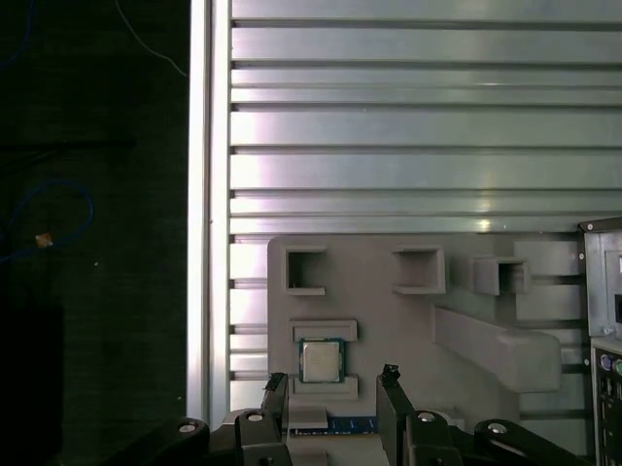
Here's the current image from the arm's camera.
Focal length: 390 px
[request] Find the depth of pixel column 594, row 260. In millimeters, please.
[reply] About 338 mm.
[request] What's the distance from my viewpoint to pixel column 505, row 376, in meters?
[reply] About 0.200 m from the camera.
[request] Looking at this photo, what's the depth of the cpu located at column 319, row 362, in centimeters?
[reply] The camera is 31.7 cm from the cpu located at column 319, row 362.
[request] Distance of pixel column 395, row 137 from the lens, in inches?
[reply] Pixel column 395, row 137 sits about 13.8 in away.
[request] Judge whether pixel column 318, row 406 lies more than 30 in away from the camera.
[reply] No.
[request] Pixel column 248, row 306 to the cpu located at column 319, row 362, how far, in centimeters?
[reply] Looks like 7.9 cm.
